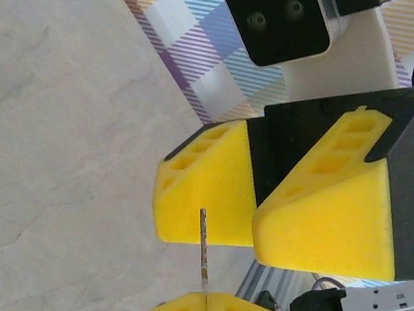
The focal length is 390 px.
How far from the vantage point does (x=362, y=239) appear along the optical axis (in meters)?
0.103

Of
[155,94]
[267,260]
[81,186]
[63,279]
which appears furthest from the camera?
[155,94]

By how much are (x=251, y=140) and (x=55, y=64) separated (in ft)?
1.347

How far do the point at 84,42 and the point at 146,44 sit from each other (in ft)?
0.530

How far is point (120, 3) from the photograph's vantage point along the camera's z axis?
724mm

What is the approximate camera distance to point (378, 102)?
14.0 cm

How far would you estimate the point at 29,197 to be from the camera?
0.383m

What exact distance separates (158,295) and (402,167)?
1.295 feet

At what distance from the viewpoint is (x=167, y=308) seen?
8.1 centimetres

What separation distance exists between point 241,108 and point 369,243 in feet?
2.286

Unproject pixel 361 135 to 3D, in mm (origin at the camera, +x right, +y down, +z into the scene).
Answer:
(48, -6, 122)

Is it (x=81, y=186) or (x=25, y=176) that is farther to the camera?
(x=81, y=186)

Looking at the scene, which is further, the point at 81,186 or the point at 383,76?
the point at 81,186

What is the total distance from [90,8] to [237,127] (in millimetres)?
557

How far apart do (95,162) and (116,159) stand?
0.118ft

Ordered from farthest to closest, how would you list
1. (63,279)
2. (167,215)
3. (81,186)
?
1. (81,186)
2. (63,279)
3. (167,215)

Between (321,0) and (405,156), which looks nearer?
(405,156)

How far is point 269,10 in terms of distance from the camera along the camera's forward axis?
16.4 cm

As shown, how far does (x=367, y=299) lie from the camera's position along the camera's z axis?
1.498ft

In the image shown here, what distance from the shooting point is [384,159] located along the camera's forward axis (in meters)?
0.103

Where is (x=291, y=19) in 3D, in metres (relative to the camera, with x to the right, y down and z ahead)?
(0.035, -0.055, 0.161)

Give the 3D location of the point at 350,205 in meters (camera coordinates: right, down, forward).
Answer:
(0.038, 0.013, 0.102)

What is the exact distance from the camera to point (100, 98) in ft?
1.783
